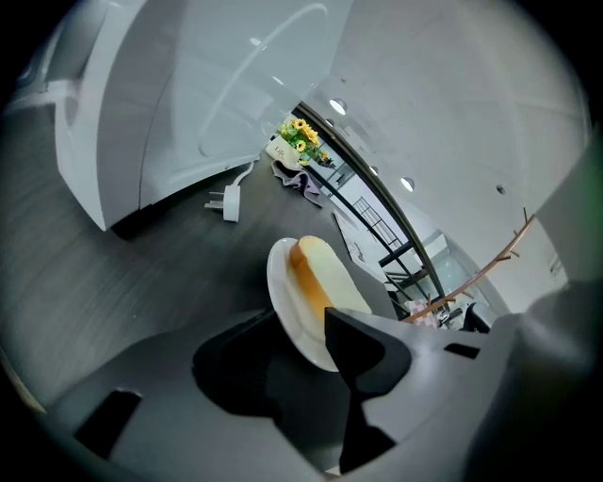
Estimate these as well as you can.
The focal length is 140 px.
the spot at pixel (327, 235) camera depth (mm) = 333
the spot at pixel (203, 265) / the spot at pixel (306, 222) distance (mm) = 225
dist the spot at pixel (275, 216) to the spot at pixel (290, 373) (mm) = 201
the spot at pixel (306, 222) depth estimate (mm) = 298
the spot at pixel (275, 216) depth (from camera) (mm) = 223
true distance the spot at pixel (327, 235) to the spot at pixel (387, 134) (mm) = 4804
the spot at pixel (290, 373) depth estimate (mm) = 97
